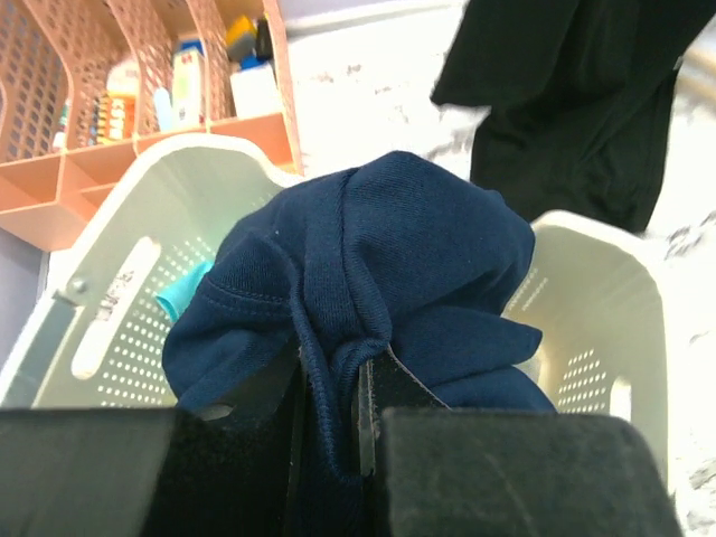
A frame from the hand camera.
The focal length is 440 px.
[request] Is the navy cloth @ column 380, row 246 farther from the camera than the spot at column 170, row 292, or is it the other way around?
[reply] spot at column 170, row 292
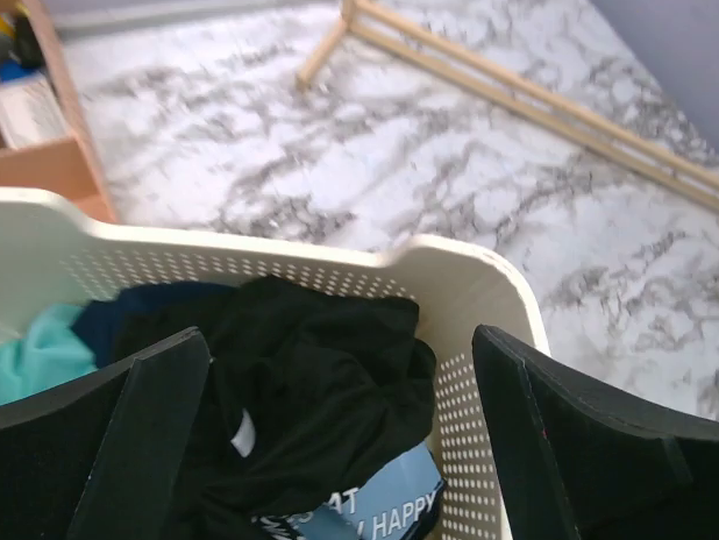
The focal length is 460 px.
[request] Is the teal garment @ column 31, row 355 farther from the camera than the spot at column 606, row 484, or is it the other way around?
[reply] teal garment @ column 31, row 355
